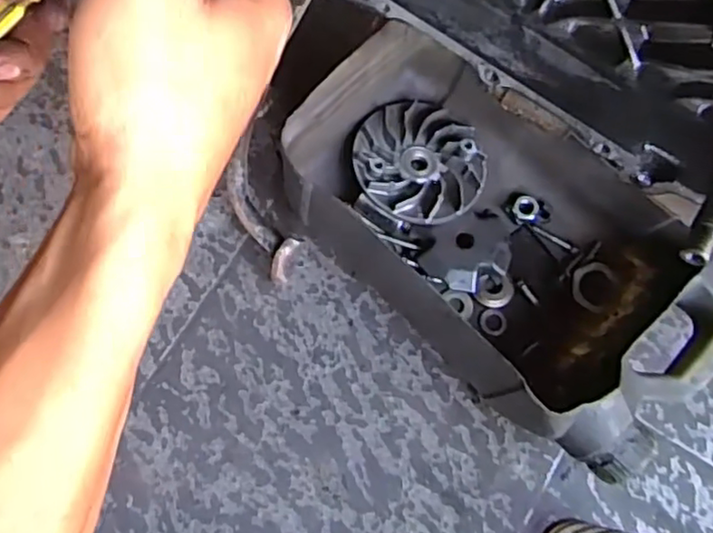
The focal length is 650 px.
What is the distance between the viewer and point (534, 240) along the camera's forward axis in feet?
1.773

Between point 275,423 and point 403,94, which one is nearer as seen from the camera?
point 275,423

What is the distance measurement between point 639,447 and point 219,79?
1.192 feet

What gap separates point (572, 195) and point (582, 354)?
0.420 feet

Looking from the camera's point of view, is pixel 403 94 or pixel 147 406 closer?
pixel 147 406

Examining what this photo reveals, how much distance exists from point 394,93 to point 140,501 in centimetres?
38.2

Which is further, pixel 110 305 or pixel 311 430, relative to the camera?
pixel 311 430

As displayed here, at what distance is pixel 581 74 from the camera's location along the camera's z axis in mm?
340

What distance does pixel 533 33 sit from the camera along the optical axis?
0.341 metres

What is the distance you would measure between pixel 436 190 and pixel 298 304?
14.4cm

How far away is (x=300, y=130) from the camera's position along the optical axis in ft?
1.504

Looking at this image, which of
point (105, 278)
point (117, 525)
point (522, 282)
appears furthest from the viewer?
point (522, 282)

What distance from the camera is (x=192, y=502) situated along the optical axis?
0.468 m

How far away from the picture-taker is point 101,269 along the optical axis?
0.198 metres

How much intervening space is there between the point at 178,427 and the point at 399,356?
0.179 meters

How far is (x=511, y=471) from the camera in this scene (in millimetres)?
498

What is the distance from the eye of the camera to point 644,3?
1.051 ft

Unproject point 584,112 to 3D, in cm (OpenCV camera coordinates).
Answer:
(11.3, -7.7, 33.4)

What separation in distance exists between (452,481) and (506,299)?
147 mm

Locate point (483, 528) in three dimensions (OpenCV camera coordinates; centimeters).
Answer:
(9.3, 19.5, 48.5)

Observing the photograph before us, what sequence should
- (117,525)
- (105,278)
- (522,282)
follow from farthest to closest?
1. (522,282)
2. (117,525)
3. (105,278)

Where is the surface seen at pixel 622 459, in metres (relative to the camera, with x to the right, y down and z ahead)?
(0.171, 0.124, 0.429)

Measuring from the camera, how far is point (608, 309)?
0.522 metres
